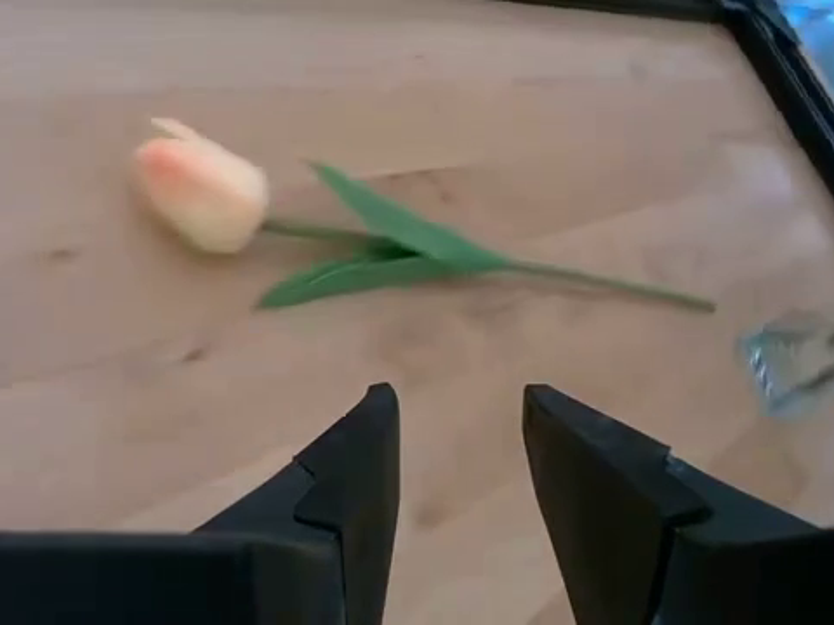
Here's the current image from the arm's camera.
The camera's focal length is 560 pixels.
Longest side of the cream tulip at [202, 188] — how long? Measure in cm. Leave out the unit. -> 4.8
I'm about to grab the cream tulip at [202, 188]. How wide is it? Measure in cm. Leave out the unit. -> 3.3
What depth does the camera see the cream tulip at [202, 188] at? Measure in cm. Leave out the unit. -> 18.8
